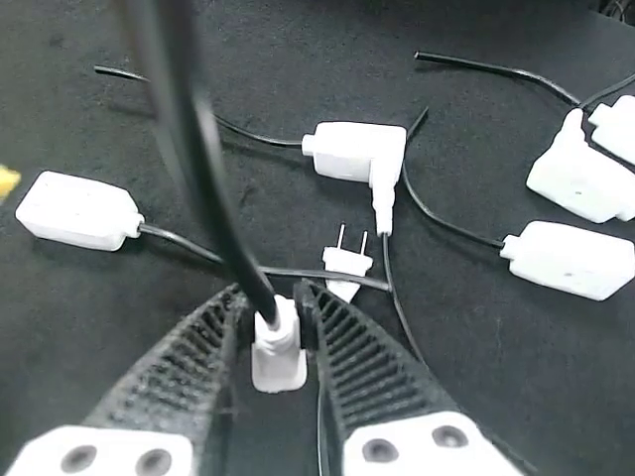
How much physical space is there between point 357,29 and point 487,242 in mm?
182

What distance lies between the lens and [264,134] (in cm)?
27.3

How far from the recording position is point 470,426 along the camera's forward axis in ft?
0.26

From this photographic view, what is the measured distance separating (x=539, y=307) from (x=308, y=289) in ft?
0.48

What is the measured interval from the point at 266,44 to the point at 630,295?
265 mm

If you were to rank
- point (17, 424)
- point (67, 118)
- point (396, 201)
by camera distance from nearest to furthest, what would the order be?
point (17, 424) < point (396, 201) < point (67, 118)

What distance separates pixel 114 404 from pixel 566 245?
205 mm

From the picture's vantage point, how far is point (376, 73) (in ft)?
0.98

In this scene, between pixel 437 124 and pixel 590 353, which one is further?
pixel 437 124

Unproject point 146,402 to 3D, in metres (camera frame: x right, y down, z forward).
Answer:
(-0.031, 0.032, 0.085)

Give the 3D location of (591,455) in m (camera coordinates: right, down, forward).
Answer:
(0.119, 0.096, 0.191)

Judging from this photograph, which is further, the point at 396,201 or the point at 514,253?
the point at 396,201

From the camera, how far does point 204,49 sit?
310mm

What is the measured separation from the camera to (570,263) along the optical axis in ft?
0.70

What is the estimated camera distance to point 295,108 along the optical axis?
11.18 inches

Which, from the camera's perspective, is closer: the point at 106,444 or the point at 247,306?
the point at 106,444

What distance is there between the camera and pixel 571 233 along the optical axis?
0.710 ft

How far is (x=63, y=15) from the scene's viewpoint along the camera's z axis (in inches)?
12.82

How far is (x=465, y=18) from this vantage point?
32.8 cm

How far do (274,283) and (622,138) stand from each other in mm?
218

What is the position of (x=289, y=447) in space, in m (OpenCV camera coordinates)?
(-0.009, 0.092, 0.192)

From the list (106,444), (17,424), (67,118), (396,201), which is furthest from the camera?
(67,118)

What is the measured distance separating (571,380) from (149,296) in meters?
0.20
